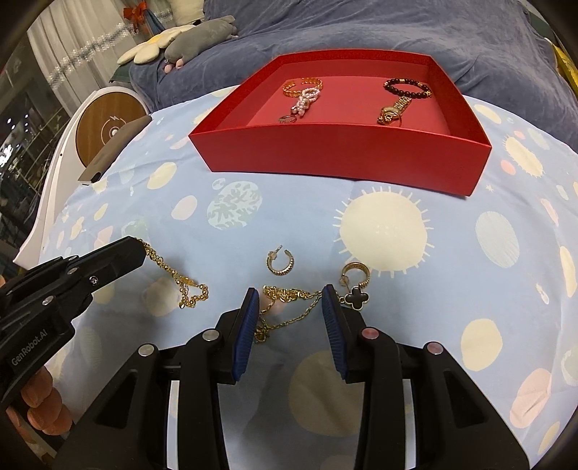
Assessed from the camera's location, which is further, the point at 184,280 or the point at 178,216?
the point at 178,216

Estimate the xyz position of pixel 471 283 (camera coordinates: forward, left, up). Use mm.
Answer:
(103, -115, -31)

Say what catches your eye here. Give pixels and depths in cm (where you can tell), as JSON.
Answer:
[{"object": "black clover charm", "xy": [357, 298], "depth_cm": 12.0}, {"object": "red tray", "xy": [343, 148], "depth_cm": 14.0}, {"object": "thin gold necklace", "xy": [289, 294]}, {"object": "blue spotted cloth", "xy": [397, 231], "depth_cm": 13.5}, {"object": "chain", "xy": [177, 275]}, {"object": "round wooden disc", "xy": [104, 123]}]

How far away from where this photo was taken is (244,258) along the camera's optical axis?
0.495ft

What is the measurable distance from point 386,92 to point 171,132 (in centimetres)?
33.5

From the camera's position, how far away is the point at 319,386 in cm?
9.8

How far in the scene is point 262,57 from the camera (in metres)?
0.615

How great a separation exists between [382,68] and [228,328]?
0.364m

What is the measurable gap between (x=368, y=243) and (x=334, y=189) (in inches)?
2.02

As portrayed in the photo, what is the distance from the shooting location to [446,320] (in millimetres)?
98

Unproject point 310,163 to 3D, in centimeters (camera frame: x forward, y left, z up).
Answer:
(16.4, -1.7, 5.4)

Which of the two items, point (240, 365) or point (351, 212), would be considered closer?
point (240, 365)

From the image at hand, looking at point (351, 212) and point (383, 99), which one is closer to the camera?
point (351, 212)

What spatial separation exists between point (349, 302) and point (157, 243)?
0.170 metres

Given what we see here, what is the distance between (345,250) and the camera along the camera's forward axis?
5.39 inches

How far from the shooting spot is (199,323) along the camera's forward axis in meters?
0.132

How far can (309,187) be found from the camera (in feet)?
0.558

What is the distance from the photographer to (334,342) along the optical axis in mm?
88
